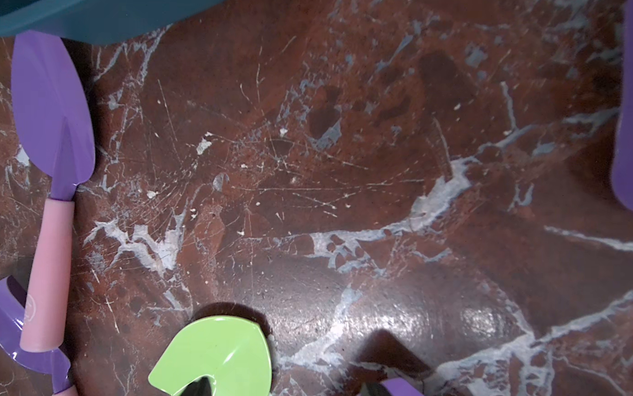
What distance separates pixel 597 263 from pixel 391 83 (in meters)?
0.118

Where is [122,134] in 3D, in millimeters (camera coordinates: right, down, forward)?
(-128, -39, 192)

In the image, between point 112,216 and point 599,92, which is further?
point 112,216

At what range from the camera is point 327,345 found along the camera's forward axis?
18.3cm

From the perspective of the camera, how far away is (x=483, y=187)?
15.4cm

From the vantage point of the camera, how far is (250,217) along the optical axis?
182 mm

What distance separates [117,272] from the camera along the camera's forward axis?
21.1 cm

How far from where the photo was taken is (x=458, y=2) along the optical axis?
0.146m

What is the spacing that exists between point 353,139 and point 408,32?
0.050 meters

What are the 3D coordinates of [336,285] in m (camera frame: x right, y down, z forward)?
(0.010, 0.048, 0.176)

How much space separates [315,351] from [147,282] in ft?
0.417

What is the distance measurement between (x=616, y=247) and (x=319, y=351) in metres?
0.149

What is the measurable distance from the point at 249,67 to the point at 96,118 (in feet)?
0.378

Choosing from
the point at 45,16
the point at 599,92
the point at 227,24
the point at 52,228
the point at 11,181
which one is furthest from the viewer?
the point at 11,181

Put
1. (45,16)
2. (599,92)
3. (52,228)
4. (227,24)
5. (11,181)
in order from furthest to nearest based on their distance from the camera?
(11,181), (52,228), (227,24), (599,92), (45,16)

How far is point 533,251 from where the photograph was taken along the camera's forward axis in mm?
153

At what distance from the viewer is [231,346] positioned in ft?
0.630

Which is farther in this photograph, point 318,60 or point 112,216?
point 112,216

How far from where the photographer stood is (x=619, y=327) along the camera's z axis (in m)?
0.150

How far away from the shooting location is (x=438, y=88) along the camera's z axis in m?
0.152

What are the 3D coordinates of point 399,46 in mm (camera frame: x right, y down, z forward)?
(37, -65, 153)

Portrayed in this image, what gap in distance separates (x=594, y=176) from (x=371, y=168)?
0.092 m

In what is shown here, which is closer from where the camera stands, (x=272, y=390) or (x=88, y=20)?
(x=88, y=20)
